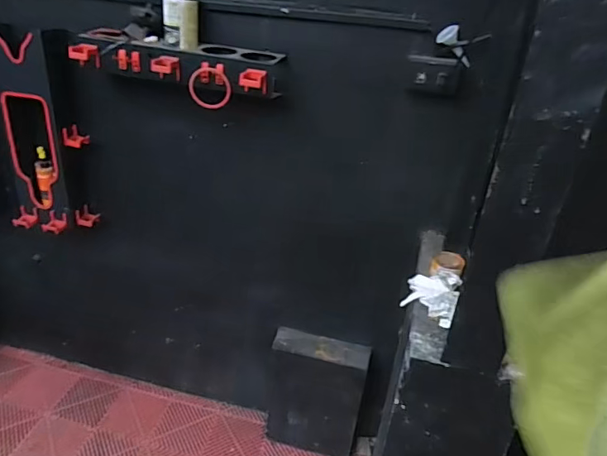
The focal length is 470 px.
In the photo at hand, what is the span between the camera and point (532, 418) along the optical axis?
489mm

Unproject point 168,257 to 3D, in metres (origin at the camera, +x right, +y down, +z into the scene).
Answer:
(-0.464, 0.102, 1.594)

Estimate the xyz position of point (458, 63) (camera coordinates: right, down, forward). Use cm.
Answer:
(34.3, -36.4, 103.7)

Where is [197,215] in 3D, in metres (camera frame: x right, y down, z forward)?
(-0.355, -0.042, 1.549)

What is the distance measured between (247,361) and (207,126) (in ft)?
2.788

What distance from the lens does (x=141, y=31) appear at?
1154 millimetres

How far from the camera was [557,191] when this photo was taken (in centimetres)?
65.8

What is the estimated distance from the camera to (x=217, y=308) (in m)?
1.656

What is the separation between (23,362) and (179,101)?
120.7 centimetres

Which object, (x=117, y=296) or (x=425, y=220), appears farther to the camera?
(x=117, y=296)

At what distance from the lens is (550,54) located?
582 millimetres

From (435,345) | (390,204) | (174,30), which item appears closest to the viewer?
(435,345)

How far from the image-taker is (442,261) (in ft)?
3.571

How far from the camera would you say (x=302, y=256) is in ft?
4.865

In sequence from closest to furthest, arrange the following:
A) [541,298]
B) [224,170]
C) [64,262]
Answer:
[541,298]
[224,170]
[64,262]

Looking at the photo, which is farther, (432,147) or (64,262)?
(64,262)

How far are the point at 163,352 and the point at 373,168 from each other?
107.1cm

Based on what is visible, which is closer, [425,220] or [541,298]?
[541,298]

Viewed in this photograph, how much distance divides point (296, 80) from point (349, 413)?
1.026m

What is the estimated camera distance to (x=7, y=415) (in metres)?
1.597

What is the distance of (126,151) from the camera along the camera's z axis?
143.2 cm

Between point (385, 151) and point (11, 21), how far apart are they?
1164 mm

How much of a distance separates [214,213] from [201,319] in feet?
1.328
